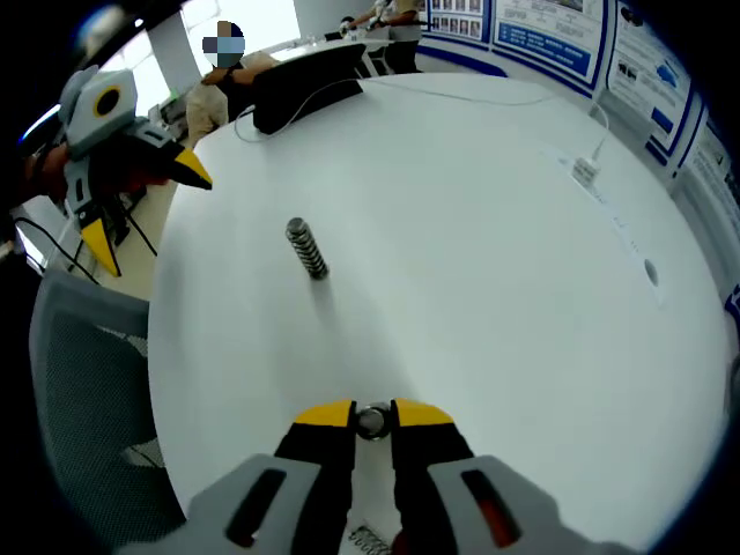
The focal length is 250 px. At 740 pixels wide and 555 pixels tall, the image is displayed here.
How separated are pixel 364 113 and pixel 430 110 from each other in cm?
11.1

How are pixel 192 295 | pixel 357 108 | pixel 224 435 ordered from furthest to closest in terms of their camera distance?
pixel 357 108 → pixel 192 295 → pixel 224 435

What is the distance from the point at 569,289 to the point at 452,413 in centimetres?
14.8

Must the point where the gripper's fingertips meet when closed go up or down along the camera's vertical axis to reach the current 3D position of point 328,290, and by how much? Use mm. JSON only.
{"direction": "up", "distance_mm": 58}

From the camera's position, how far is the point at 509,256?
0.603 ft

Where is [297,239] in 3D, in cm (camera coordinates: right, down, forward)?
(-4.7, -2.8, 14.3)

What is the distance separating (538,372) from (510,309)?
0.053 m

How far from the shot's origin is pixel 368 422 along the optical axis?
0.094 meters

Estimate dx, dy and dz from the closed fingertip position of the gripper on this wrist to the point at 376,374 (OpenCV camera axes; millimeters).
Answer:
(-3, -5, 25)

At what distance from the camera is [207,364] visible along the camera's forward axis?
0.159 metres

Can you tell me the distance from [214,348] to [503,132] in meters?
0.461

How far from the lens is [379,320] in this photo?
168mm

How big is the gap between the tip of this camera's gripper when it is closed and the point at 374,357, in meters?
0.034

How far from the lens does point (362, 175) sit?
0.244 meters

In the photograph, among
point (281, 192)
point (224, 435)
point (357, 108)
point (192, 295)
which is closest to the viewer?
point (224, 435)

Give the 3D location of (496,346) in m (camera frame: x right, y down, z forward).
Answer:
(0.085, 0.042, 0.151)

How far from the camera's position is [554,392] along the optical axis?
0.129 meters

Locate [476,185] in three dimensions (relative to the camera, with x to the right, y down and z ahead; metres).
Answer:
(0.108, -0.106, 0.226)

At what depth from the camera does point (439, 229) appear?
0.201 m

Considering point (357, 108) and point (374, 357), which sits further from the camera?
point (357, 108)

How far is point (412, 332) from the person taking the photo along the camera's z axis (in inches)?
6.38

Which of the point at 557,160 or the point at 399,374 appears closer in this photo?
the point at 399,374

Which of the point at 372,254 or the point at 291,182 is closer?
the point at 372,254

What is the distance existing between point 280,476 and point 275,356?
0.405 feet

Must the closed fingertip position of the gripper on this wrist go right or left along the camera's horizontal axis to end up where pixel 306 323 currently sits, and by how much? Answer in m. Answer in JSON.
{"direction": "left", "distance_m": 0.053}

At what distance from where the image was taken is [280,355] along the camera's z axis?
0.526 feet

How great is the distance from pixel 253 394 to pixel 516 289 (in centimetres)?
21.3
